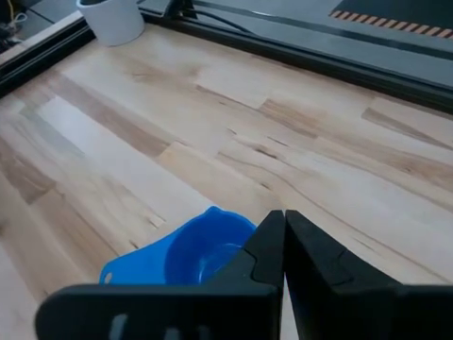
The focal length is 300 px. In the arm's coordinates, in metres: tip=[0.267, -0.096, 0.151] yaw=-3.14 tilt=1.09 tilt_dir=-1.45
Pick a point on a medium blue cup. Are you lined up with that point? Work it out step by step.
Medium blue cup: pixel (181, 260)
Spot straight below the gripper: (317, 332)
Error right in the image ≈ -0.098 m
Error up in the image ≈ 0.047 m
Image right, in the arm's axes = (cos(yaw), sin(yaw)) = (cos(-3.14), sin(-3.14)) = (-1.000, -0.002)
Image up, in the arm's axes = (-sin(yaw), cos(yaw)) = (0.002, -1.000)
Move = error right × image right + error up × image up = -0.098 × (-1.000, -0.002) + 0.047 × (0.002, -1.000) = (0.098, -0.047) m
Goal = tip + move = (0.267, -0.096) + (0.098, -0.047) = (0.365, -0.143) m
Length of the move = √(0.098² + (-0.047)²) = 0.109 m
Lined up (within 0.02 m)? 0.109 ≥ 0.02, so no
